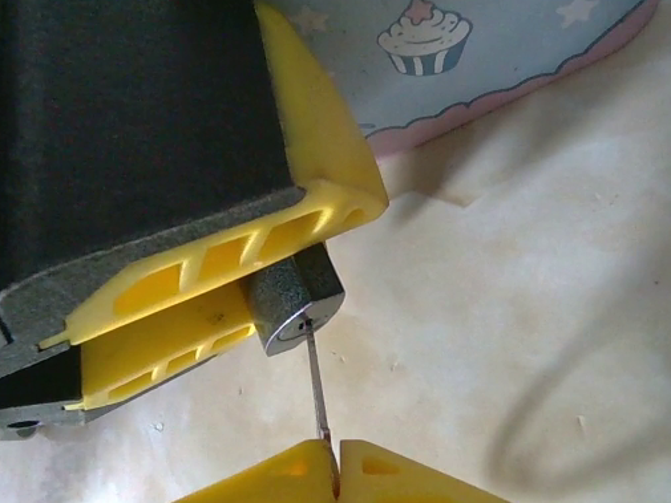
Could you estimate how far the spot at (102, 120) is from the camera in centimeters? about 6.5 centimeters
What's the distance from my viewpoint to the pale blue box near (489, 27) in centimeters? about 9.5 centimeters
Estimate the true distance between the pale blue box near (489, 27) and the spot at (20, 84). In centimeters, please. about 7.6 centimeters
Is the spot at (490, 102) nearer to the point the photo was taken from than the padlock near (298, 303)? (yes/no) no
